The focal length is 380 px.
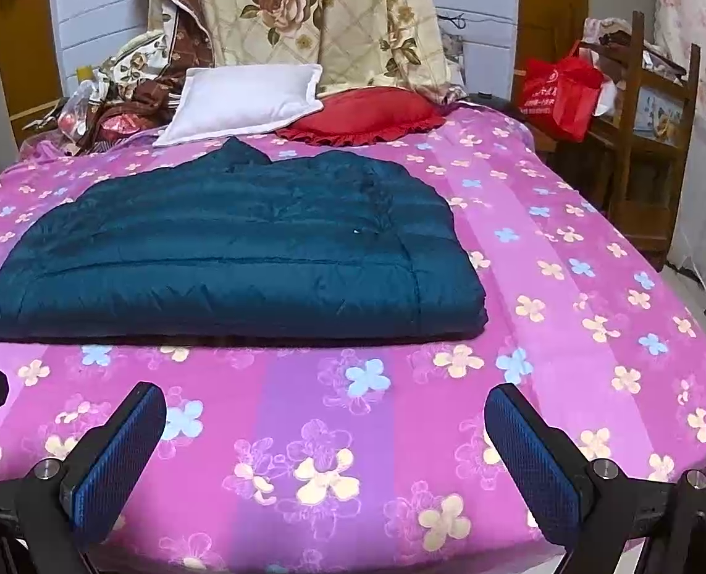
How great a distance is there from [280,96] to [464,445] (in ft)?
2.951

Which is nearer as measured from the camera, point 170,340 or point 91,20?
point 170,340

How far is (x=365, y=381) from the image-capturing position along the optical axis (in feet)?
1.045

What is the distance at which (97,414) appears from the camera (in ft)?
0.872

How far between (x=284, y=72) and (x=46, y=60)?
40.65 inches

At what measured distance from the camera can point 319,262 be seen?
32.1 cm

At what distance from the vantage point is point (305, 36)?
1002 millimetres

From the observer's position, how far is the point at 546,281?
430mm

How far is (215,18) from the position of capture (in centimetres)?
90.4

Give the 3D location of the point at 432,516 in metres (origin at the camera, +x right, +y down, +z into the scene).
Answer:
(0.058, 0.158, 0.225)

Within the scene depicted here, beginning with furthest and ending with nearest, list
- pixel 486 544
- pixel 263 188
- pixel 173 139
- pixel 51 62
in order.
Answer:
pixel 51 62 → pixel 173 139 → pixel 263 188 → pixel 486 544

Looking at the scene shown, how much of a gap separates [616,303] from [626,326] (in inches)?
1.58

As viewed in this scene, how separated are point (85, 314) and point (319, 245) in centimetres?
23.5

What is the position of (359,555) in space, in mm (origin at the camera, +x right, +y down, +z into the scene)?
(8, 175, 204)

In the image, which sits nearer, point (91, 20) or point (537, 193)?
point (537, 193)

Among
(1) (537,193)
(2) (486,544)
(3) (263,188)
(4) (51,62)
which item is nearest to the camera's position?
(2) (486,544)

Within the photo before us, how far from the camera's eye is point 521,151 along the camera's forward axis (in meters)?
0.794

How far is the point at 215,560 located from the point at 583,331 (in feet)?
1.328

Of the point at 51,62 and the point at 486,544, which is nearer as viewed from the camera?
the point at 486,544

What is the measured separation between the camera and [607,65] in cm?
91.8

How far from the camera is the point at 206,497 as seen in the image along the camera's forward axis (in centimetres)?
22.8

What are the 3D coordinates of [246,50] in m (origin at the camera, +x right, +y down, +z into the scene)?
(-0.320, -0.746, 0.997)

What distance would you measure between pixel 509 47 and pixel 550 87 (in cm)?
25.1
